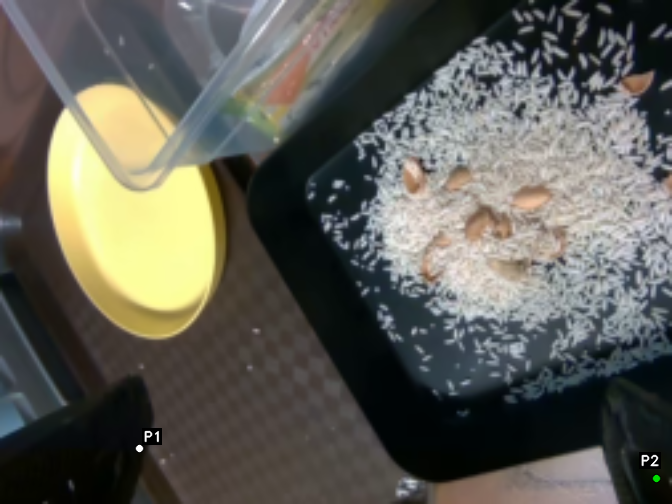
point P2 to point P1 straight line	10 centimeters
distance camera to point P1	10 centimeters
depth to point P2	8 centimeters
